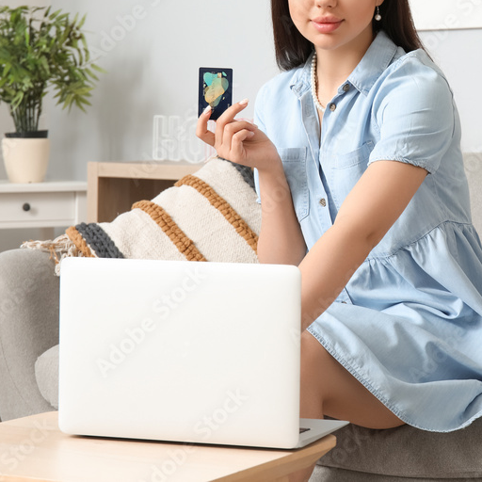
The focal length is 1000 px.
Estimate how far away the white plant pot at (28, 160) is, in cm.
308.6
